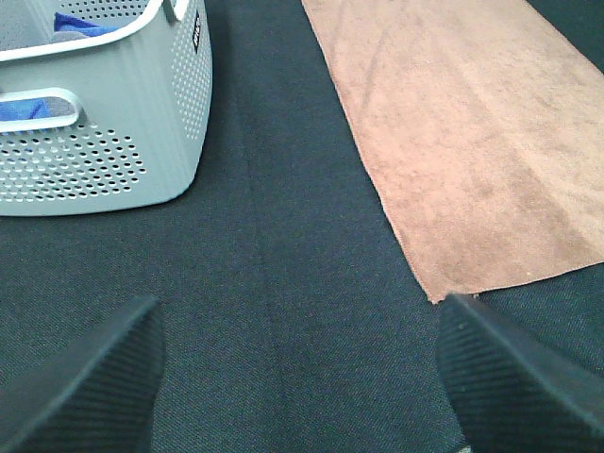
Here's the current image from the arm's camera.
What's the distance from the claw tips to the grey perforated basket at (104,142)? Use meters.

The fingertips are 0.331m from the grey perforated basket at (104,142).

